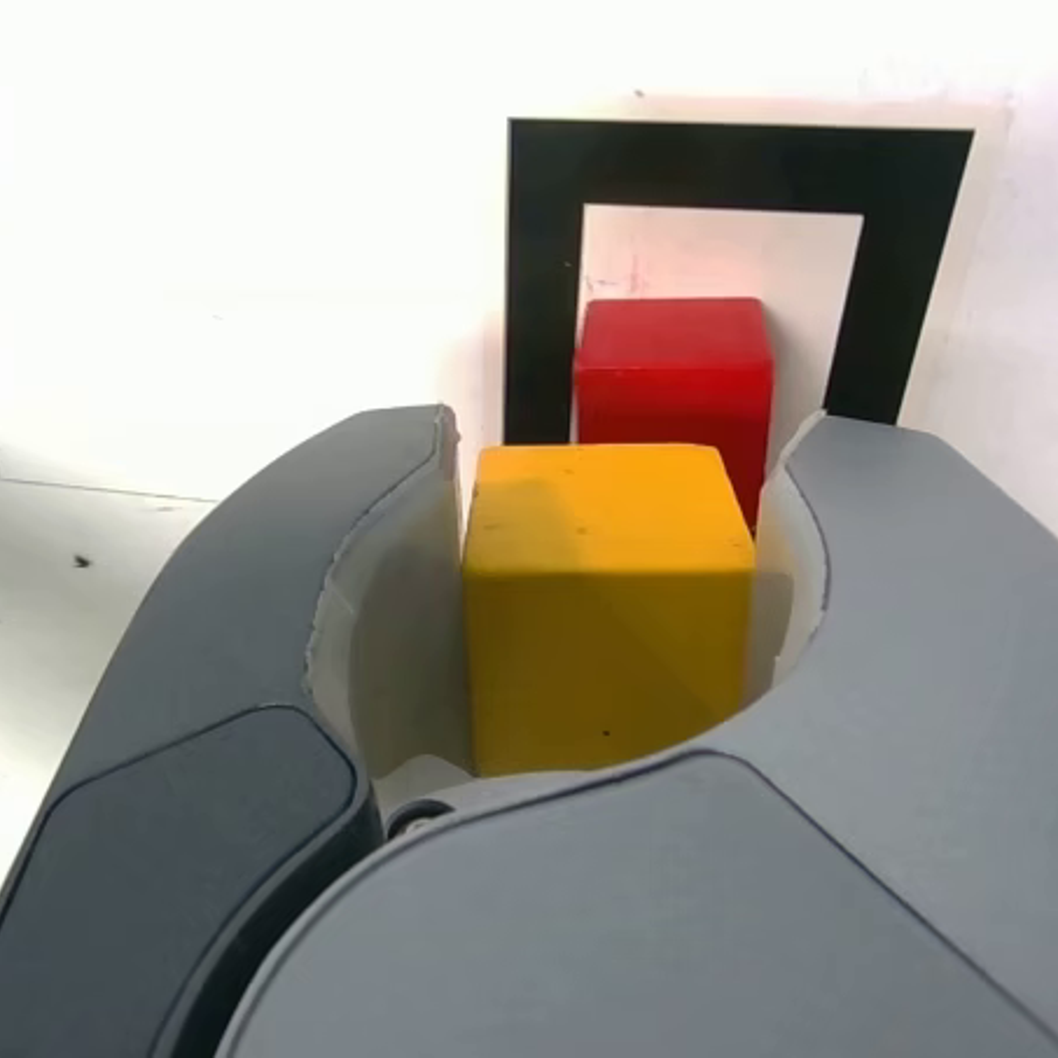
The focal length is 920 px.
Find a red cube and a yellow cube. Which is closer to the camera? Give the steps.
Red cube: pixel (673, 370), depth ≈ 18.5 cm
Yellow cube: pixel (636, 620), depth ≈ 12.1 cm
Comparison: 12.1 < 18.5
Closer to the camera: yellow cube
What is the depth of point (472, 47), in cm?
19.7
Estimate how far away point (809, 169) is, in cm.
19.7
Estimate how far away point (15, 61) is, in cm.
21.7
